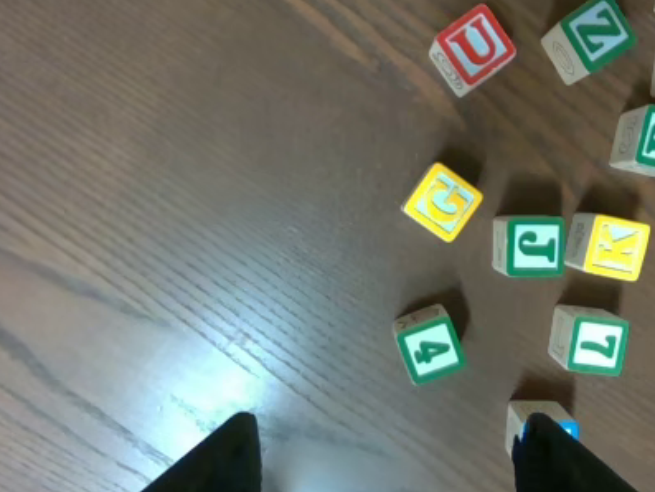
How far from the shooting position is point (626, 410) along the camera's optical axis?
0.295 m

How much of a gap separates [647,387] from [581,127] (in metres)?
0.156

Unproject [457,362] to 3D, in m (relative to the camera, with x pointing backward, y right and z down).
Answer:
(-0.269, 0.067, 0.060)

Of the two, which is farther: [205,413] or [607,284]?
[205,413]

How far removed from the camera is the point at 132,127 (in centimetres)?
30.2

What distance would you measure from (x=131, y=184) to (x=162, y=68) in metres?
0.064

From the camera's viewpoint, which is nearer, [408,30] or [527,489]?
[527,489]

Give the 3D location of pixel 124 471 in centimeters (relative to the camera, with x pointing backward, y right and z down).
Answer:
(-32.1, -11.7, 13.1)

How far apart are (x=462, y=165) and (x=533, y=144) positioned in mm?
41

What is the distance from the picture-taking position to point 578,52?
0.252 m

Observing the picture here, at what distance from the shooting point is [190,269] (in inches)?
12.09

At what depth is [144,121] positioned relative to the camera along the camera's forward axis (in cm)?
30.2

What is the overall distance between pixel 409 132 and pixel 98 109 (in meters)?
0.168

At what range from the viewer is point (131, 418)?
318 millimetres

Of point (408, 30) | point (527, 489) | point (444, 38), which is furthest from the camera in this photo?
point (408, 30)

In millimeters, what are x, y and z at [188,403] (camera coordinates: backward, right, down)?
(-314, -78, 90)

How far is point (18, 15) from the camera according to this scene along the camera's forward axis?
0.302m

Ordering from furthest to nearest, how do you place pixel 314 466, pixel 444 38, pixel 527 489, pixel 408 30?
1. pixel 314 466
2. pixel 408 30
3. pixel 444 38
4. pixel 527 489

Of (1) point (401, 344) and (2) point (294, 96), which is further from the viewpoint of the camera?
(2) point (294, 96)

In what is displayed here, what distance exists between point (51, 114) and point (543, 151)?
0.268 m

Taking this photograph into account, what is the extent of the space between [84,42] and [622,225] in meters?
0.297

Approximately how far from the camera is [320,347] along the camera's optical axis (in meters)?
0.305

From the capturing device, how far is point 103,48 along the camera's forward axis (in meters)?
0.300
